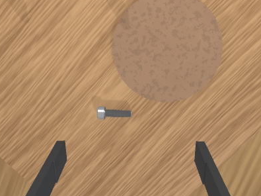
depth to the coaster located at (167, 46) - 9.5 in.
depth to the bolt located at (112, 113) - 9.8 in.
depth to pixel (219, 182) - 5.0 in.
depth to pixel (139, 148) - 10.3 in.
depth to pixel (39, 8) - 9.7 in.
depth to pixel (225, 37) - 9.4 in.
